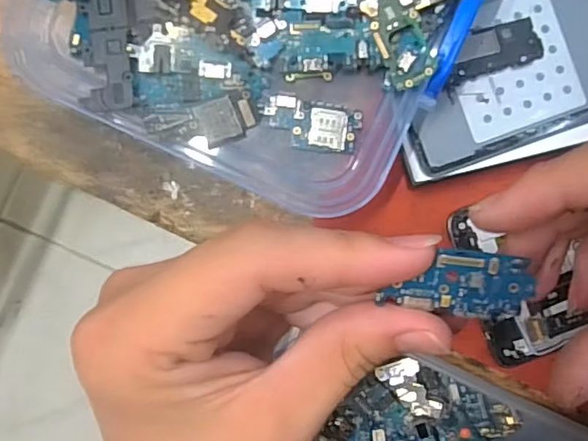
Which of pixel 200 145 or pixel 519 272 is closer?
pixel 519 272

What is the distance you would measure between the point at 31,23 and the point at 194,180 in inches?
3.43

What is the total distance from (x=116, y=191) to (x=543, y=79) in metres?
0.205

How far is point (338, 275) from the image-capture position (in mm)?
151

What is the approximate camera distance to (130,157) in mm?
281

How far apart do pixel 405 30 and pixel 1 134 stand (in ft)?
0.619

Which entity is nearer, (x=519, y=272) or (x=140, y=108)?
(x=519, y=272)

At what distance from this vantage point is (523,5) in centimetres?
26.2

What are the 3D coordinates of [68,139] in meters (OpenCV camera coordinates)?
(-0.101, -0.036, 0.284)

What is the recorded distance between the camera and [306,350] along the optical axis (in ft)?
0.550

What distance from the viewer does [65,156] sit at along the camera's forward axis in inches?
11.18

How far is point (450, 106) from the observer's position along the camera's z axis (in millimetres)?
264

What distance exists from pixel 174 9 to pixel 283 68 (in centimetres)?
4.9

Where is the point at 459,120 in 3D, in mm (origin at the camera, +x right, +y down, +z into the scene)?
(78, -46, 264)

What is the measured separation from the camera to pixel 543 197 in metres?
0.149

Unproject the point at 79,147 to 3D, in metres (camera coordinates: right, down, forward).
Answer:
(-0.096, -0.032, 0.284)

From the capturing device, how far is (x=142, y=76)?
0.249m

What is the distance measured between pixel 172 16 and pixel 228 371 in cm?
15.5

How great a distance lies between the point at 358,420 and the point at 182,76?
21.6 cm

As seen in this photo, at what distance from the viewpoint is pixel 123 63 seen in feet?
0.815
